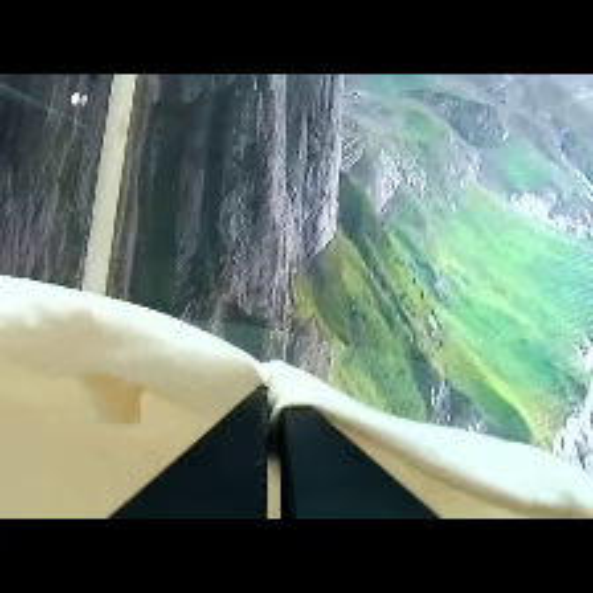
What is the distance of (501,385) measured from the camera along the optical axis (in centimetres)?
37.5

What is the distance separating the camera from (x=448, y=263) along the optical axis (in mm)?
405

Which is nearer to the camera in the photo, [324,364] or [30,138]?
[324,364]

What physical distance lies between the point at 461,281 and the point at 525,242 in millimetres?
45

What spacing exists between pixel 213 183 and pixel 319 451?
424 mm

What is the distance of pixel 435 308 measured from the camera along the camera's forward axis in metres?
0.404

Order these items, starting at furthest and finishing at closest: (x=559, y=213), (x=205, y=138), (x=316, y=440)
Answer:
1. (x=205, y=138)
2. (x=559, y=213)
3. (x=316, y=440)

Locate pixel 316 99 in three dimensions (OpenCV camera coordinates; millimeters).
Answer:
(46, -182, 480)

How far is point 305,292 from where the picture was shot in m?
0.454

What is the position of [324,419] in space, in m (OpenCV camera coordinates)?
(0.015, 0.021, 0.142)

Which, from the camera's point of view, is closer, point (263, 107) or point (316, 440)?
point (316, 440)

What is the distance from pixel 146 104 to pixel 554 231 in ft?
1.256

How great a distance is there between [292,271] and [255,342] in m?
0.062

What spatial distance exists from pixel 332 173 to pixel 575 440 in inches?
9.77

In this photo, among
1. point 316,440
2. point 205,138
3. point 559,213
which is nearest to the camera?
point 316,440

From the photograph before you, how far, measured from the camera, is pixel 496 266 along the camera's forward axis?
38.9 centimetres

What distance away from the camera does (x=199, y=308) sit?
1.647ft

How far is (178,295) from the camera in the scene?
20.29 inches

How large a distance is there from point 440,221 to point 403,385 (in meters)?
0.114

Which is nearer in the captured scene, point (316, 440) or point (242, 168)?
point (316, 440)

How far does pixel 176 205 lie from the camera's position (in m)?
0.535

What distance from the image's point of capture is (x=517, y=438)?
368mm

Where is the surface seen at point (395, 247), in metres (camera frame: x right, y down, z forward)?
(0.097, -0.057, 0.426)
